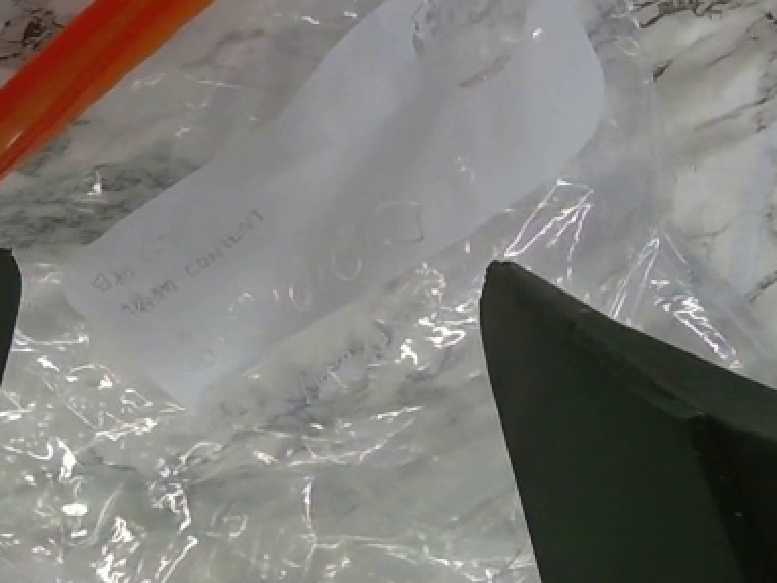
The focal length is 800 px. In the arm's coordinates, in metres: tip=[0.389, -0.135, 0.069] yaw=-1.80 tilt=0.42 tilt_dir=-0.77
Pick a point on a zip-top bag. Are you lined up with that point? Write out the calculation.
Zip-top bag: at (393, 356)
Spot straight below the gripper: (202, 158)
Error right in the image ≈ 0.055 m
Error up in the image ≈ -0.077 m
Image right, in the arm's axes = (cos(yaw), sin(yaw)) = (cos(-1.80), sin(-1.80)) = (-0.227, -0.974)
Image up, in the arm's axes = (-sin(yaw), cos(yaw)) = (0.974, -0.227)
Move = error right × image right + error up × image up = 0.055 × (-0.227, -0.974) + (-0.077) × (0.974, -0.227) = (-0.087, -0.036) m
Target = tip + move = (0.389, -0.135) + (-0.087, -0.036) = (0.302, -0.171) m
Length of the move = √((-0.087)² + (-0.036)²) = 0.094 m
Lined up (within 0.02 m)? 0.094 ≥ 0.02, so no
